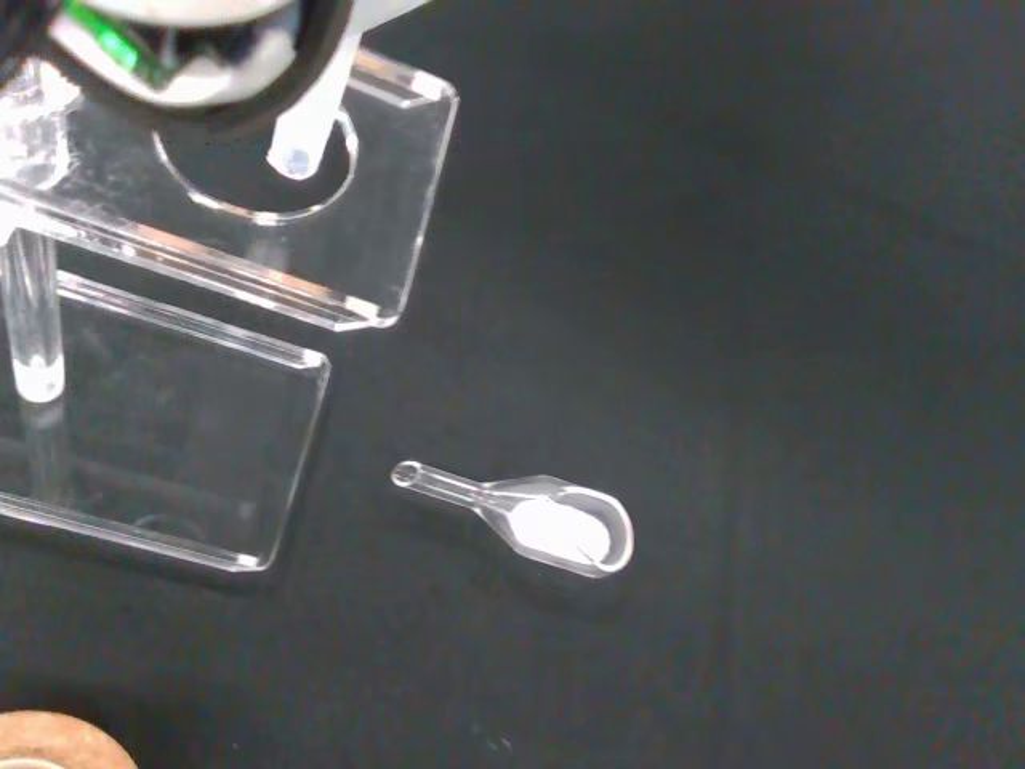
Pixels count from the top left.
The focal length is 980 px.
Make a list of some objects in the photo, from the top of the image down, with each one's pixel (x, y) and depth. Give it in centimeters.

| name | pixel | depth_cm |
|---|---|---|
| clear acrylic rack | [136, 422] | 37.6 |
| clear plastic scoop | [551, 521] | 41.7 |
| white powder | [546, 526] | 41.6 |

